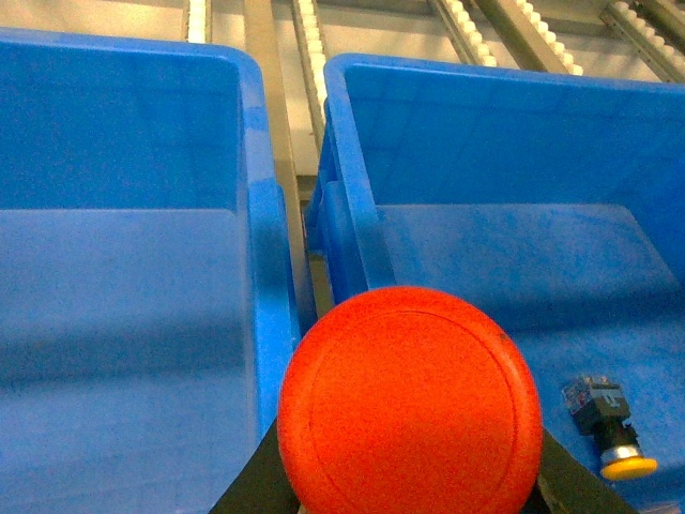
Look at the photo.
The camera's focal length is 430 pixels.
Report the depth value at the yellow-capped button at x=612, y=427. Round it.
0.34 meters, roughly.
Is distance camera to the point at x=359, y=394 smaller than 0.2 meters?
Yes
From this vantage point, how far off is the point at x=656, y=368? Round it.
About 0.42 meters.
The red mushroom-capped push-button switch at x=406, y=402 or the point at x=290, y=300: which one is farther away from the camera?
The point at x=290, y=300 is further away.
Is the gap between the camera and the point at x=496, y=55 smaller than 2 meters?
Yes
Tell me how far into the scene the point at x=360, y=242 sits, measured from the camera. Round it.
0.22 meters, roughly.
